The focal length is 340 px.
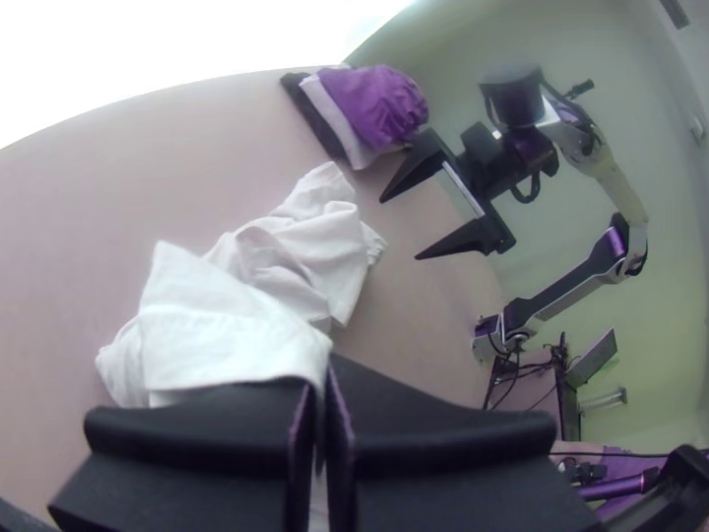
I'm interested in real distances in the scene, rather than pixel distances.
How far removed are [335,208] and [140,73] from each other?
0.320 metres

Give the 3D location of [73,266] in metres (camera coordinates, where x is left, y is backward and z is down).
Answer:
(0.238, -0.217, -0.001)

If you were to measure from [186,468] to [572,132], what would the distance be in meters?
0.410

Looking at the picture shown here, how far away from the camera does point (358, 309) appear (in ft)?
1.489

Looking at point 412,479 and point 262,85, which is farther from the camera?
point 262,85

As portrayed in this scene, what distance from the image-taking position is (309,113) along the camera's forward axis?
522 millimetres

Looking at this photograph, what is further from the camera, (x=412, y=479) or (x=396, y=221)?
(x=396, y=221)

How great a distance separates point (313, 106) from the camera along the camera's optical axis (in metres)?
0.516

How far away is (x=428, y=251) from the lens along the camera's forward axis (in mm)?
349

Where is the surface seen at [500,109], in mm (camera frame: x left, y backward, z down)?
(-147, -288, -152)

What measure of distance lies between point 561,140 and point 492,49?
1599 mm

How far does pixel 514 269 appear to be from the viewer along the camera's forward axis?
6.261 feet

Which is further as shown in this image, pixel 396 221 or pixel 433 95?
pixel 433 95

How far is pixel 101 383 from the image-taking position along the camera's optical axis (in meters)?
0.205

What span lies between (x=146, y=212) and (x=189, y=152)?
101mm

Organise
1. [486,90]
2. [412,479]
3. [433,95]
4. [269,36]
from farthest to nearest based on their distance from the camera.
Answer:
[433,95], [269,36], [486,90], [412,479]

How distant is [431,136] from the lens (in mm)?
356

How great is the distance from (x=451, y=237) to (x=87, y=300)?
348mm

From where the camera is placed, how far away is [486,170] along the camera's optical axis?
31.6 centimetres

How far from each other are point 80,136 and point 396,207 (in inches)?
20.55

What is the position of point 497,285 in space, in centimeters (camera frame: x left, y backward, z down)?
(-40.3, -89.5, 5.2)

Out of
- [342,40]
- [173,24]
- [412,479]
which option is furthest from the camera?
[342,40]

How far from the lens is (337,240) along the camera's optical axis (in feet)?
1.197
